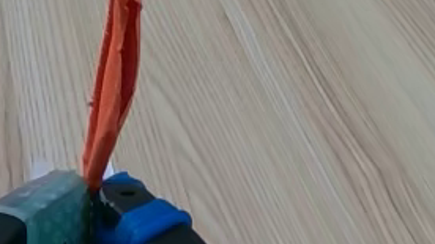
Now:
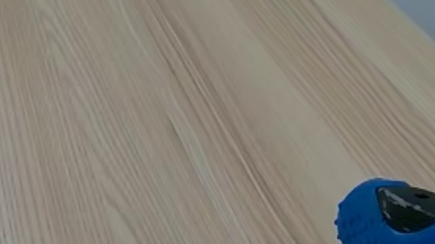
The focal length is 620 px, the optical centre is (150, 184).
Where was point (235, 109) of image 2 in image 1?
out of view
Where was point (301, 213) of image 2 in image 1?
[362, 110]
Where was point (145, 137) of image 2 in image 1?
[194, 20]
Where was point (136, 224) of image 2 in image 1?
[182, 107]
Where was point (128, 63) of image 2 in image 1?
out of view
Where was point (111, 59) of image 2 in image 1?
out of view
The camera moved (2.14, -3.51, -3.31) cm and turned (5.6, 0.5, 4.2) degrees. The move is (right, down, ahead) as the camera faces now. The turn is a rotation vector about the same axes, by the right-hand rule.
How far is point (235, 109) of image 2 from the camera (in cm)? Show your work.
In image 1: out of view, so can't triangulate
Depth ≈ 46.2 cm
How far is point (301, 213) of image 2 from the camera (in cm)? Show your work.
In image 1: (362, 110)
Lens distortion: small
Corrected for the turn = (362, 110) rotated by (-5.6, -0.5, -4.2) degrees = (351, 156)
Shift in y = 156 - 213 = -57 px
Pixels from centre = 156 - 184 = -28 px
Depth = (focal length × move down - pixels from centre × move ahead) / shift = (620 × (-3.51) - (-28) × (-3.31)) / (-57) = (-2176.2 - 92.68) / (-57) = -2268.88 / (-57) = 39.8 cm
